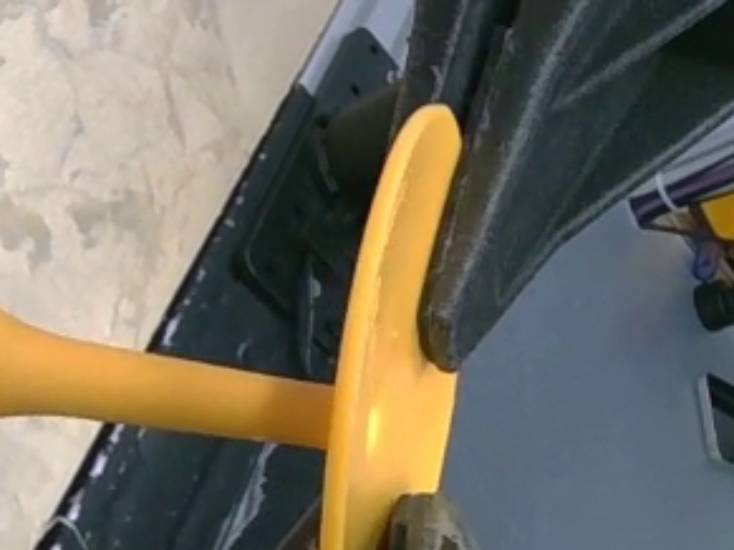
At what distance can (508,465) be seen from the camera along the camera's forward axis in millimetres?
581

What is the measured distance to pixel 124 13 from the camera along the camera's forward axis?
0.48 meters

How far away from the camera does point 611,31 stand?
0.501ft

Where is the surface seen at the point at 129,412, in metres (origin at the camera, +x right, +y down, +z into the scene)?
(-0.027, 0.016, 0.128)

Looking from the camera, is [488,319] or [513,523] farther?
[513,523]

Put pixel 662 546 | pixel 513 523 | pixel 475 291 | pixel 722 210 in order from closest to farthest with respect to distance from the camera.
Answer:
pixel 475 291, pixel 513 523, pixel 662 546, pixel 722 210

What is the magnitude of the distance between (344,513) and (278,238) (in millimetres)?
390

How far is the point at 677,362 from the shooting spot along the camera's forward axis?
2.627ft

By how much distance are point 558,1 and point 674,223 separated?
2.508ft

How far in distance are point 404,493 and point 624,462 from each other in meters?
0.58

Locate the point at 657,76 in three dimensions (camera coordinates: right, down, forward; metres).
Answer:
(0.047, -0.032, 0.174)

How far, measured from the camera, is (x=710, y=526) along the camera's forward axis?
75.6cm

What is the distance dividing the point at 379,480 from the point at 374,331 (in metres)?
0.02

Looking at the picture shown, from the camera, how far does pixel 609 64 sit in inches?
5.90

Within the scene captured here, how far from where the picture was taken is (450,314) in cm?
13.9

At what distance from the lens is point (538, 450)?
611 millimetres

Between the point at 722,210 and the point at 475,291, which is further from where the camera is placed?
the point at 722,210

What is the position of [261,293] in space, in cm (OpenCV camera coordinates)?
(-4.5, 0.9, 48.2)

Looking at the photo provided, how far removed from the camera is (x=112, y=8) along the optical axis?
1.578ft

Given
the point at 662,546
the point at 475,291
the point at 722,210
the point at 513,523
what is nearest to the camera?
the point at 475,291

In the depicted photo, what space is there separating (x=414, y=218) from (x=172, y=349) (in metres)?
0.32

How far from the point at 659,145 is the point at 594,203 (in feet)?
0.06
